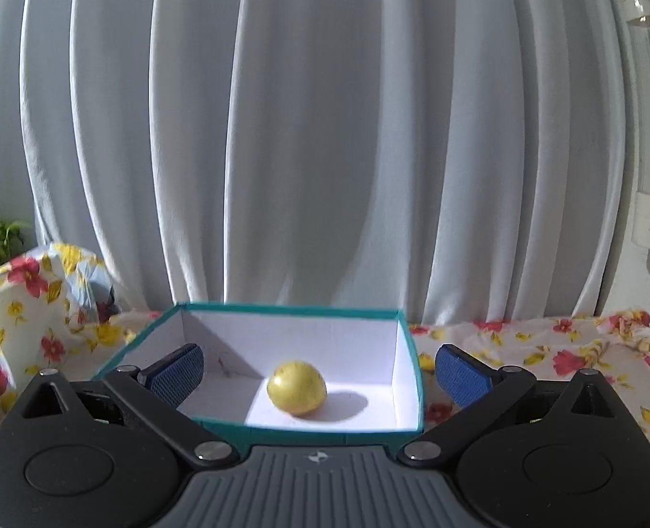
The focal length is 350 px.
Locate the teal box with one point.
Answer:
[403,355]

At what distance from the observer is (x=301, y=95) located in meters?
0.492

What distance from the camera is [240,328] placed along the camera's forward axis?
442mm

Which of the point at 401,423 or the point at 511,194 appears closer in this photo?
the point at 401,423

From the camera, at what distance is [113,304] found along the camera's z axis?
0.643 metres

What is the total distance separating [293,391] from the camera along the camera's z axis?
373mm

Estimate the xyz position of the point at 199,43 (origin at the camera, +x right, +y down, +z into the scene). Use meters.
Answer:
(-0.196, -0.348, 0.458)

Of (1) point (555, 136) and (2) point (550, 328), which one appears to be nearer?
(1) point (555, 136)

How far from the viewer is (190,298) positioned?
0.601 m

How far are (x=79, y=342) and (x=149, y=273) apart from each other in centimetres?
20.1

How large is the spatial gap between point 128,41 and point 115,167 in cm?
23.3

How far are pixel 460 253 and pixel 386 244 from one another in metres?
0.124

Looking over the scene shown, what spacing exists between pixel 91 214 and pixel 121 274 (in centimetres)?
12.8

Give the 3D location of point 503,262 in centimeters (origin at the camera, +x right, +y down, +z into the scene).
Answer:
(30.2, -0.3, 55.0)

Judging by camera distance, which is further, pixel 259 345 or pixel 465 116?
pixel 465 116

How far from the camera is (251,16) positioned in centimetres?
42.3

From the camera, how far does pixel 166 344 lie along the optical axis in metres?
0.409

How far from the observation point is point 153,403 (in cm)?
7.0
